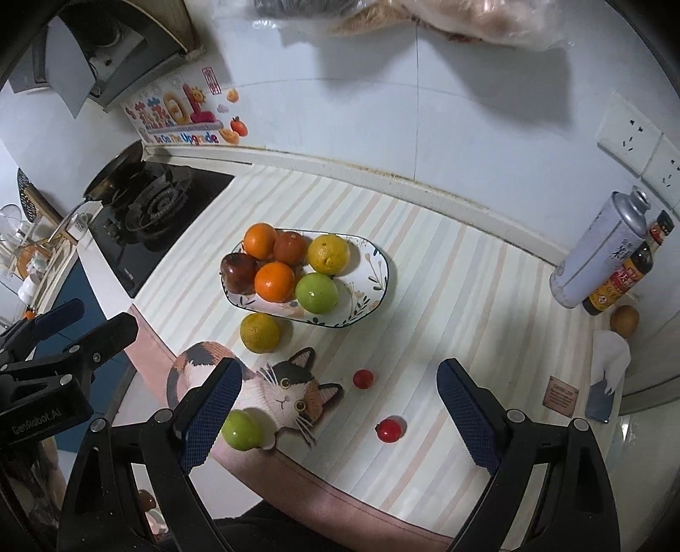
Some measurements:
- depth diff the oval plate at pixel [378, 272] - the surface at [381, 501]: 13.6 cm
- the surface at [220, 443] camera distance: 31.8 cm
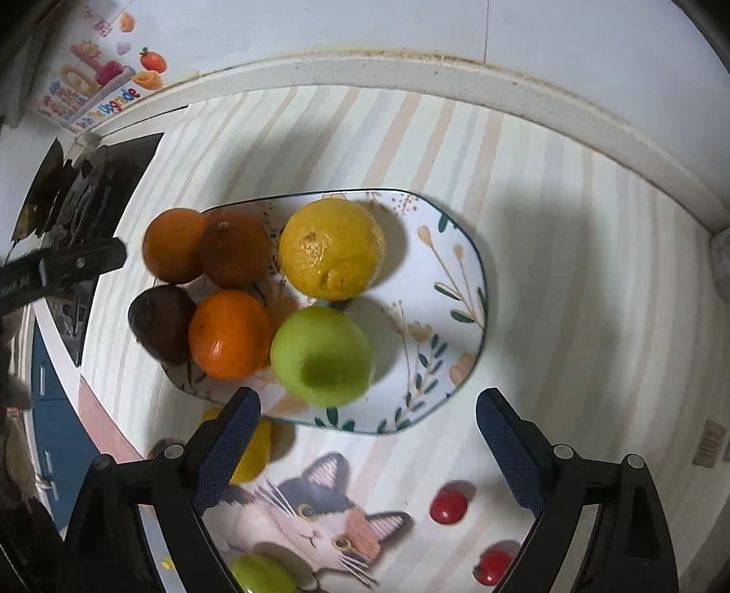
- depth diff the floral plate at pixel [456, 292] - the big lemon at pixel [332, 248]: 2.7 cm
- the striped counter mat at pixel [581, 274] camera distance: 17.5 cm
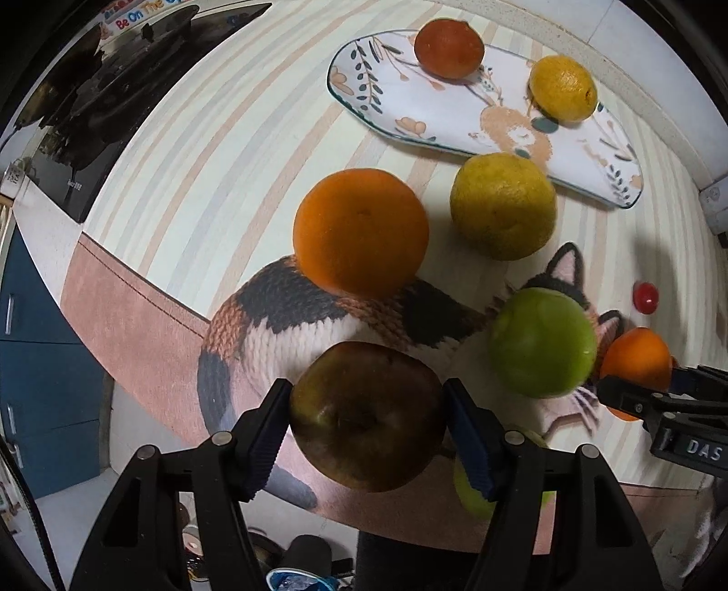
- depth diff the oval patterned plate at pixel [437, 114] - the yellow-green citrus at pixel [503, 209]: 4.9 cm
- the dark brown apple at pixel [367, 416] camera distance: 9.4 cm
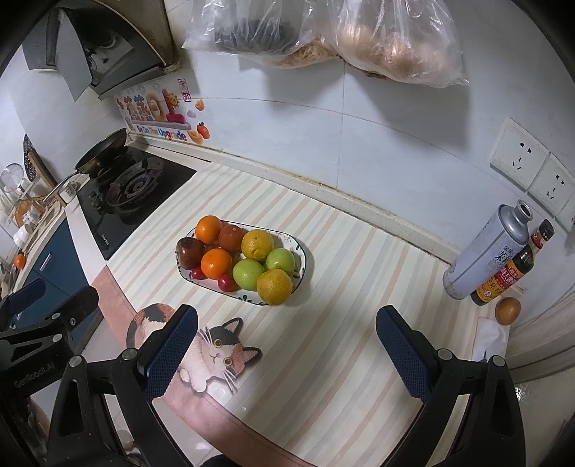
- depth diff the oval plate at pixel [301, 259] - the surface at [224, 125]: -10.7 cm
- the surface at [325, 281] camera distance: 41.9 cm
